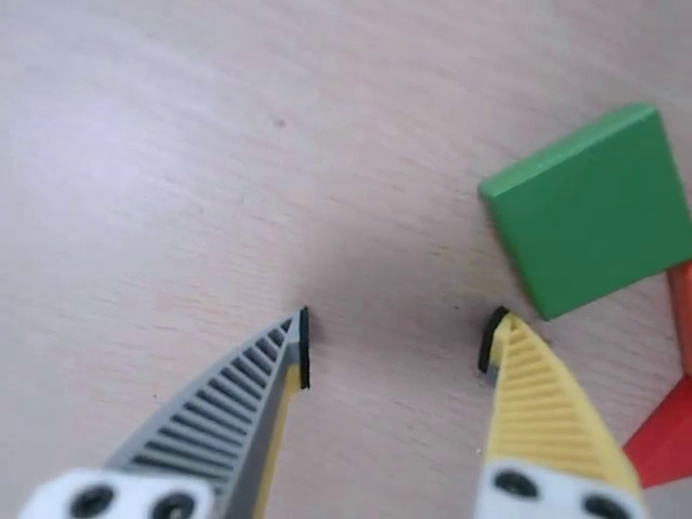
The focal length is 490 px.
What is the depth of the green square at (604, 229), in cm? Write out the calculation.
Actual size ≈ 3.5 cm
Opposite edges: (563, 140), (630, 283)
Apparent size = sqrt((630 - 563)^2 + (283 - 140)^2) = 158 px
Distance = focal length * actual size / apparent size = 490 * 3.5 / 158 = 10.9 cm
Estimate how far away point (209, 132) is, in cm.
10.3
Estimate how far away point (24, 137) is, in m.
0.104
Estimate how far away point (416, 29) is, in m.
0.095
